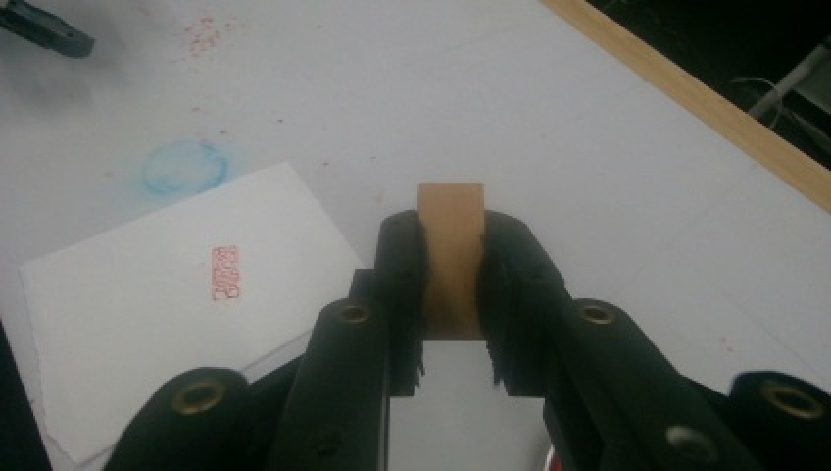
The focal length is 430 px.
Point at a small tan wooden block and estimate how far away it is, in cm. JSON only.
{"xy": [451, 201], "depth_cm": 10.2}
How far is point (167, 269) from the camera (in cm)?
22.4
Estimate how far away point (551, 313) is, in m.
0.075
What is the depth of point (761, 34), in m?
1.325
